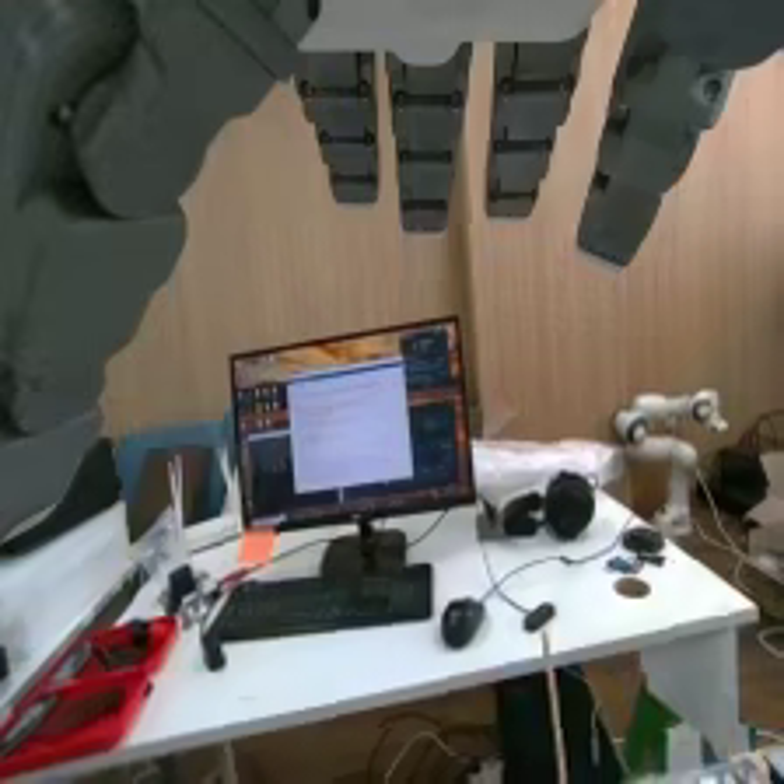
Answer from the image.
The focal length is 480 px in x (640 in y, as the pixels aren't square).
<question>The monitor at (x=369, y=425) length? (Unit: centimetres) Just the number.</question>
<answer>52</answer>
